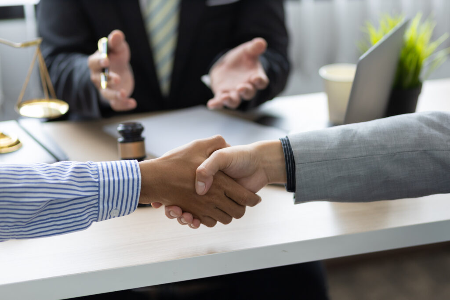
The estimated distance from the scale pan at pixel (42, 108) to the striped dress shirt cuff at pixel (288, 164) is 0.5 metres.
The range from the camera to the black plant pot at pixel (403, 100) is 1.3 metres.
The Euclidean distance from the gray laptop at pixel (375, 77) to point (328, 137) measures 0.2 metres.
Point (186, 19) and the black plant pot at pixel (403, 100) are 0.6 metres apart.
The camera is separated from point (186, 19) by 1.6 metres.
